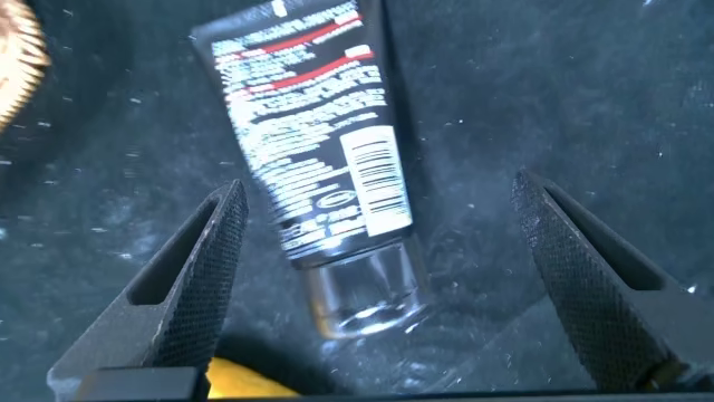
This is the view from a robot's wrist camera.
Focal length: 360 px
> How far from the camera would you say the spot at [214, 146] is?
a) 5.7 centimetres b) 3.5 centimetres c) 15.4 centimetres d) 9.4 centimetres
c)
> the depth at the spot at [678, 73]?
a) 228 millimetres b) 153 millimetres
b)
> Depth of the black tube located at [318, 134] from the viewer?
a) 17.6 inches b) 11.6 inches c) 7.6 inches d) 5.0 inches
d)
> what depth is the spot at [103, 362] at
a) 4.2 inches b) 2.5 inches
b)
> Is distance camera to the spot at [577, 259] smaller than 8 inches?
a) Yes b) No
a)
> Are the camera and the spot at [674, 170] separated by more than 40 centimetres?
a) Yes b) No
b)
